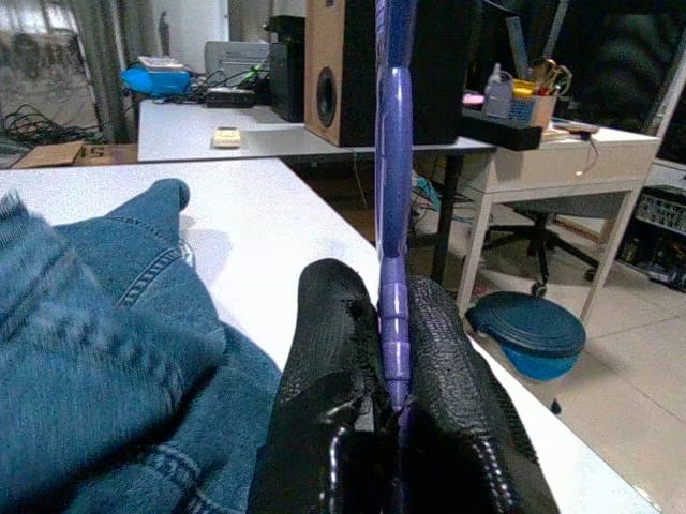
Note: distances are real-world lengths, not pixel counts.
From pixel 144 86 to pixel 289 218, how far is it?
979 millimetres

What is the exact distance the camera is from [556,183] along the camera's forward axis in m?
0.98

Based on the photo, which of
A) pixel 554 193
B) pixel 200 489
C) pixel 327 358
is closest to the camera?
pixel 327 358

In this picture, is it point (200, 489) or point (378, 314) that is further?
point (200, 489)

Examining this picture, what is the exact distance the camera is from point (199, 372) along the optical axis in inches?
7.07

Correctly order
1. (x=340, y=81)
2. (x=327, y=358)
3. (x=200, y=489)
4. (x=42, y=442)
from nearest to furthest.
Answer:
(x=327, y=358) → (x=42, y=442) → (x=200, y=489) → (x=340, y=81)

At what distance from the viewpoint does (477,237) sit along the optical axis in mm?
977

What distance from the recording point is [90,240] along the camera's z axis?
28.1 cm

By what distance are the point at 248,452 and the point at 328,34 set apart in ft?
2.55

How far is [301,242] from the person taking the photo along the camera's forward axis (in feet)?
1.37

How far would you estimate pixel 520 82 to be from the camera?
3.073 ft

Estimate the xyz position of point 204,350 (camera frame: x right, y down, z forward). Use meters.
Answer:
(-0.059, 0.042, 0.185)

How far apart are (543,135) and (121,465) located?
40.50 inches

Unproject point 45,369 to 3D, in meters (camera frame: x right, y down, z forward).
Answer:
(-0.083, 0.033, 0.122)

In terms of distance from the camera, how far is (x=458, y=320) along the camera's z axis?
0.08 m

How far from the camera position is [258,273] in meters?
0.35

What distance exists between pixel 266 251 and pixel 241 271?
0.149 feet

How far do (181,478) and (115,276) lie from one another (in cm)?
15.3

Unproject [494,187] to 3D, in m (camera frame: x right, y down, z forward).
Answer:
(0.331, -0.141, 0.942)

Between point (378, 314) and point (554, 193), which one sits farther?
point (554, 193)

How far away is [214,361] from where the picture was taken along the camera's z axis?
0.20 meters

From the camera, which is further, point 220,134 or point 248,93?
point 248,93

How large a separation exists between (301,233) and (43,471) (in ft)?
1.09
